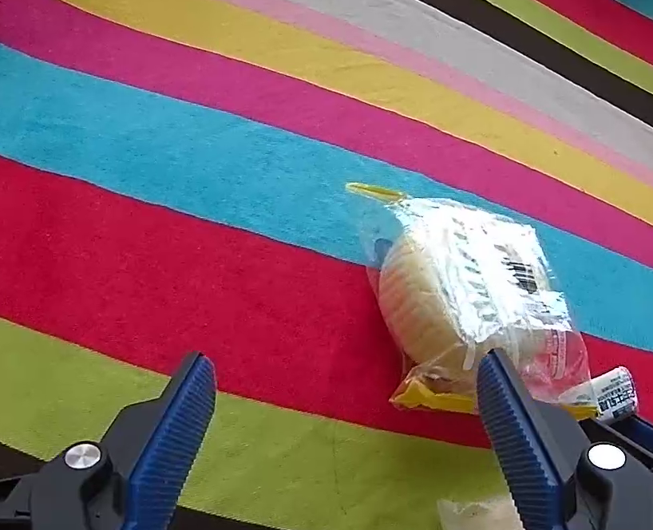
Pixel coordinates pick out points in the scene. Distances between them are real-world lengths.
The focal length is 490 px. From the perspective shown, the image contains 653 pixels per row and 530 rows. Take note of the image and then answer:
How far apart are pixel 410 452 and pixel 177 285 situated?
10.7 cm

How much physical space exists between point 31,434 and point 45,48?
19.4 cm

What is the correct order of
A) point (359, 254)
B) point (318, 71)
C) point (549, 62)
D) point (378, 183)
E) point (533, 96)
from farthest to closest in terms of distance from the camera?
point (549, 62)
point (533, 96)
point (318, 71)
point (378, 183)
point (359, 254)

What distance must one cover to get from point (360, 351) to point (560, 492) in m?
0.123

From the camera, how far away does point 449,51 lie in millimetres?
312

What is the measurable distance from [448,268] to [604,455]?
101 millimetres

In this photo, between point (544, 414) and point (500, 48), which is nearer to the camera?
point (544, 414)

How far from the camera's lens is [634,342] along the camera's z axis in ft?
0.761

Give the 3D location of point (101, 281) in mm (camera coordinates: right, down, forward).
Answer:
(-85, 7, 172)

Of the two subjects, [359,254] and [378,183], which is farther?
[378,183]

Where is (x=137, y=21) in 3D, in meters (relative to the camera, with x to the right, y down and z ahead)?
(-0.108, -0.136, 0.239)

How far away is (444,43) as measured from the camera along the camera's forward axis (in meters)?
0.313

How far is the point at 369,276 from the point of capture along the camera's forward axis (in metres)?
0.206

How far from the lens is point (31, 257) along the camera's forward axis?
6.59 inches

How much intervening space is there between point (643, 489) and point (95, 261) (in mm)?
184

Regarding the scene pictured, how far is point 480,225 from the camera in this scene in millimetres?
184

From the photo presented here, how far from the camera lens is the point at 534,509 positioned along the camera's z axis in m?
0.071

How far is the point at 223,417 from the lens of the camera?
16.1 centimetres

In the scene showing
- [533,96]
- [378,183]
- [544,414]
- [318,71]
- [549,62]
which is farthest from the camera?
[549,62]

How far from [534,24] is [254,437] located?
392 millimetres

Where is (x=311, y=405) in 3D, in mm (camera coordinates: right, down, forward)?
(-6, 50, 172)

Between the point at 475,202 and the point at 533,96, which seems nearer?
the point at 475,202

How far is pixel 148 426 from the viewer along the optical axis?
0.279 ft
